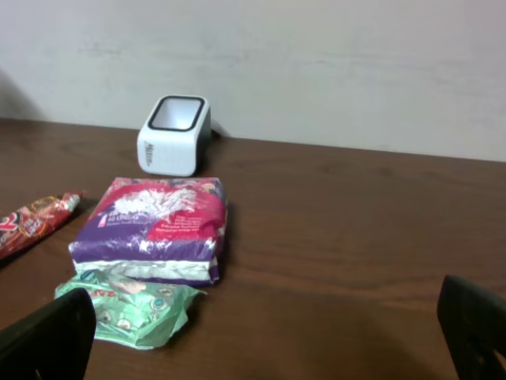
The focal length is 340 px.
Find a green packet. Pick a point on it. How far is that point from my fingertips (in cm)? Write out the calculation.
Where the fingertips would meet: at (257, 314), depth ~ 9.5 cm
Green packet: at (140, 307), depth ~ 25.4 cm
Forward = object depth - fingertip depth = 25.4 - 9.5 = 15.9 cm
Right of the fingertips ~ -8.7 cm
Down from the fingertips ~ 5.4 cm
Straight-line distance = sqrt(forward**2 + right**2 + down**2) = sqrt(15.9**2 + (-8.7)**2 + 5.4**2) = 18.9 cm
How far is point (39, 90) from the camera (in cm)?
66.5
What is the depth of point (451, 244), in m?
0.38
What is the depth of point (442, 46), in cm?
50.7
